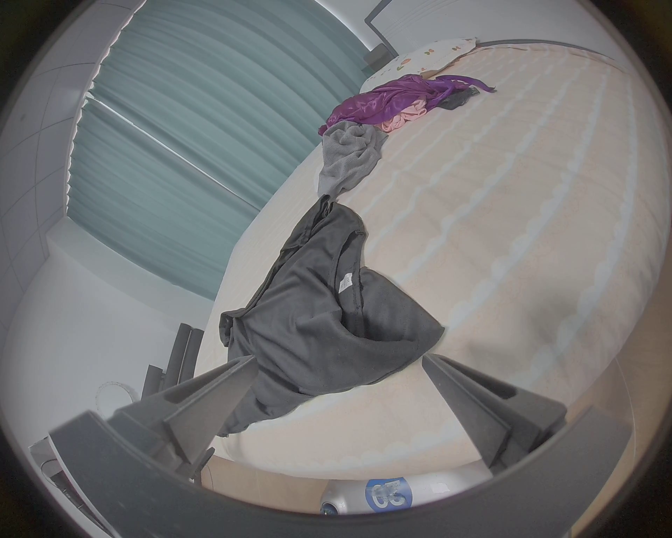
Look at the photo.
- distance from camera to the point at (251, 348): 0.360 m
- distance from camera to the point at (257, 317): 0.413 m
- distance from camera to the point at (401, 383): 0.146 m
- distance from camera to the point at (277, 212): 0.833 m
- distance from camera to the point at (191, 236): 1.641 m
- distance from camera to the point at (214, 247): 1.797 m
